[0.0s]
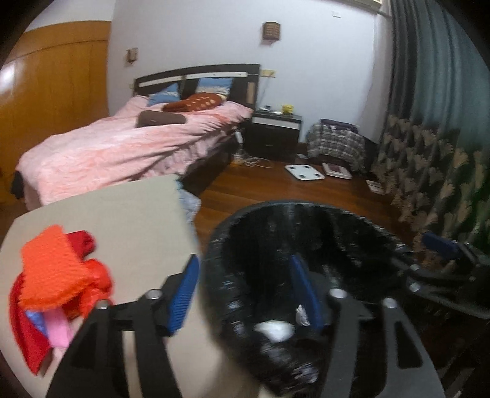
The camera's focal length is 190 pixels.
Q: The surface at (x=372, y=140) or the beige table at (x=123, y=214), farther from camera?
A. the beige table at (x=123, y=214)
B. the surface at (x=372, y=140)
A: B
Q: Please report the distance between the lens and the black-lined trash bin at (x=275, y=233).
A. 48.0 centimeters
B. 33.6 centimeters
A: B
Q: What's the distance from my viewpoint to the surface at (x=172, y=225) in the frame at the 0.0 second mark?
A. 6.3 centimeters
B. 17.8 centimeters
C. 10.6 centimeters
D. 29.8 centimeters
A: D
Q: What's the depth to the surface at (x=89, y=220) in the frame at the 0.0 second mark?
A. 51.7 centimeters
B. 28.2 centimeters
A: B
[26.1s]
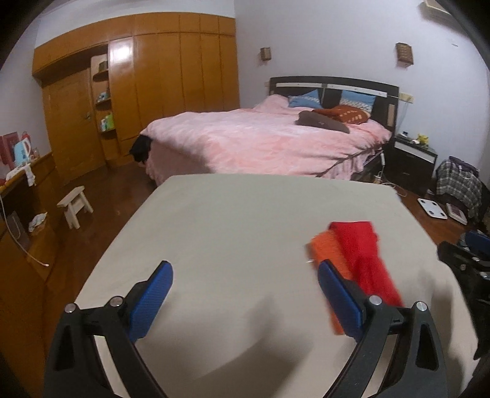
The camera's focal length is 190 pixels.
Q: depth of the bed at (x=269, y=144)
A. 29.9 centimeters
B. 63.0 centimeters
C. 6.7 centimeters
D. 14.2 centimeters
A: B
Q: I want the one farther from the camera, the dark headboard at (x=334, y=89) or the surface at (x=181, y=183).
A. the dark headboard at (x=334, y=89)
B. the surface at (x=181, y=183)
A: A
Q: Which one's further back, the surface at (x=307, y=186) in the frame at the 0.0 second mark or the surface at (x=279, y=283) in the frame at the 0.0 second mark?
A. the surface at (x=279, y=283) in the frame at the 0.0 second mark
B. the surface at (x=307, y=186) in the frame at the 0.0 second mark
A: B
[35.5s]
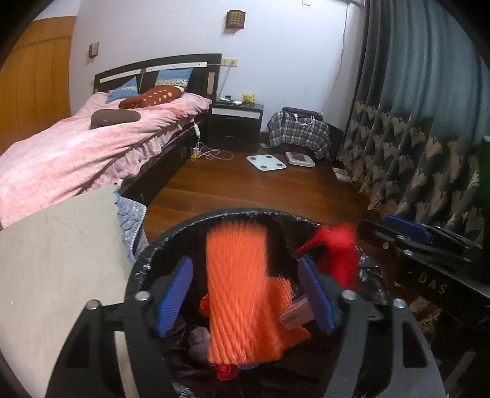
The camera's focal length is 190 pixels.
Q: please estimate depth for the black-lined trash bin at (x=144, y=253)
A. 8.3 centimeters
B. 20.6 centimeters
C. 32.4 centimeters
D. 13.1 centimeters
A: B
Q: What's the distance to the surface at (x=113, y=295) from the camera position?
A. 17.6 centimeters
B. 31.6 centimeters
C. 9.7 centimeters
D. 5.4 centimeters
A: A
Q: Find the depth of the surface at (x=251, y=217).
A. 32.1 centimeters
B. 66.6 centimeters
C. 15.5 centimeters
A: A
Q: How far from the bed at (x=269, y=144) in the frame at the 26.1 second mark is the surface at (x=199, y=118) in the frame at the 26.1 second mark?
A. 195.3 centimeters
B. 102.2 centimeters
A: B
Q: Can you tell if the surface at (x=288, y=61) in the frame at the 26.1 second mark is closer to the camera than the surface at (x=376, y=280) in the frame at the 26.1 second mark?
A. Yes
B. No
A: B
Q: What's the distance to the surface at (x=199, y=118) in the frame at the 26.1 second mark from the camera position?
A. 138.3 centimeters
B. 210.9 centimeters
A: A
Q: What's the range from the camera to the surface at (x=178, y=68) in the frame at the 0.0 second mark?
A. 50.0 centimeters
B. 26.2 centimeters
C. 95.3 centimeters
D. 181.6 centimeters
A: D
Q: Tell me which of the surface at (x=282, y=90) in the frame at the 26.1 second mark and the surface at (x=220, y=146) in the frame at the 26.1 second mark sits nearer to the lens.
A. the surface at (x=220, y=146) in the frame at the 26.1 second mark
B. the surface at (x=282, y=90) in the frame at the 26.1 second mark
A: A
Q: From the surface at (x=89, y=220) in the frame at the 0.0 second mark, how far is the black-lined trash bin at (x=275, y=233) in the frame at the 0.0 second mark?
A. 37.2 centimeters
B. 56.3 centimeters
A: A
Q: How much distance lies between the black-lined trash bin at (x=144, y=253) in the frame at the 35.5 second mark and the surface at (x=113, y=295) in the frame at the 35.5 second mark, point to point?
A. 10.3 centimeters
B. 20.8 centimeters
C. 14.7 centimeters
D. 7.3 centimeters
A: D
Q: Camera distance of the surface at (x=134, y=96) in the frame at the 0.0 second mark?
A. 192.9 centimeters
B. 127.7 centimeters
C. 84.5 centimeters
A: A
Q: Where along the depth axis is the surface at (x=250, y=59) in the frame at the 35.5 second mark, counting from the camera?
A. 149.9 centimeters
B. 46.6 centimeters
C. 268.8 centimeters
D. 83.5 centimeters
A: A
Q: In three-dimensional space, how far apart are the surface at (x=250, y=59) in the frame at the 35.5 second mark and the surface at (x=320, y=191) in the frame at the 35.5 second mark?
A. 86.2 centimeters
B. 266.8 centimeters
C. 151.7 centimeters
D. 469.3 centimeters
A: C
